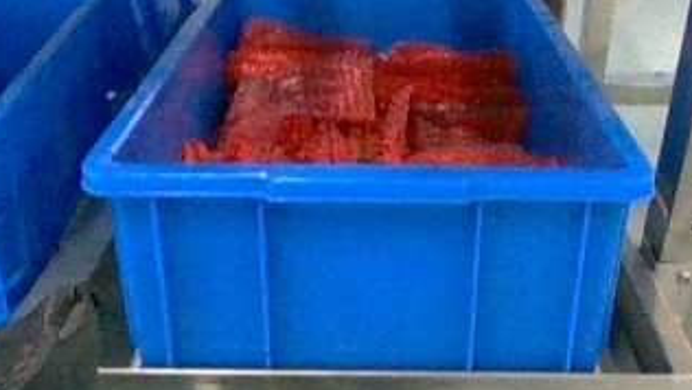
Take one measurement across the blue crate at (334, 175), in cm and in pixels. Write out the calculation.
Real span ≈ 34.9 cm
Endpoints: (84, 172), (651, 180)
Apparent span = √((651 − 84)² + (180 − 172)²) = 567 px
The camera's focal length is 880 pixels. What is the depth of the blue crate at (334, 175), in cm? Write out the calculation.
Distance from the camera = focal length × real span / apparent span = 880 × 34.9 / 567 = 54.2 cm
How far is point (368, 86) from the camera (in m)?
0.88
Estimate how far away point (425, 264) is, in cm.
57.0
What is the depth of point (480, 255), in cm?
56.6
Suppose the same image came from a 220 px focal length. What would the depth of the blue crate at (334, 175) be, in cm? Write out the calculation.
Distance from the camera = focal length × real span / apparent span = 220 × 34.9 / 567 = 13.5 cm
